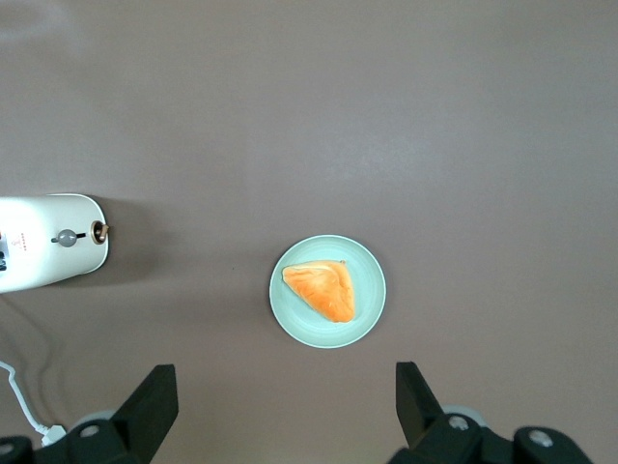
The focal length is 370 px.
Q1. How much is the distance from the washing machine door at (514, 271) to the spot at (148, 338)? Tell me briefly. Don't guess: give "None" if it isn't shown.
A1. None

Q2. Where in the image can you see the toaster? Don't guess: give "None" if it isn't shown.
A2. (48, 261)

